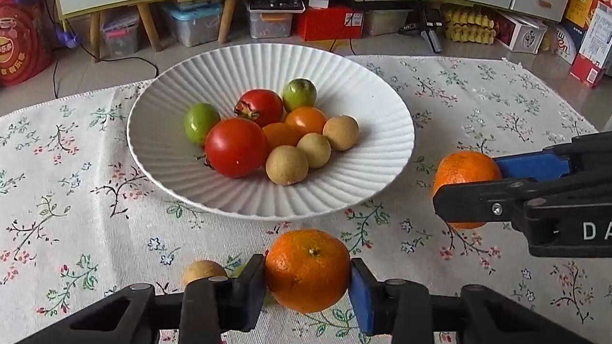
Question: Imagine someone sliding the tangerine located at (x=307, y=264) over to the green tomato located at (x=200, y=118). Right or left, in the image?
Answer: left

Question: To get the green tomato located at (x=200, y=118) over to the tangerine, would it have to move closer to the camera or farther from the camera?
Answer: closer

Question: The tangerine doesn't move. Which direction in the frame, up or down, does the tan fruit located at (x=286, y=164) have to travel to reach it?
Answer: down

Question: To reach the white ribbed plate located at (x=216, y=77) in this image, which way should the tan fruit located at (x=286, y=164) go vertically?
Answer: up

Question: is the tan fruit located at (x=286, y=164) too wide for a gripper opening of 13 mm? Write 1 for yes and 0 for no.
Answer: 1

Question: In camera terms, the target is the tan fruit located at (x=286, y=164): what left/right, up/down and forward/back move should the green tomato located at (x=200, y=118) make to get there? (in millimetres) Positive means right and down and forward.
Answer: [61, 33, -22]

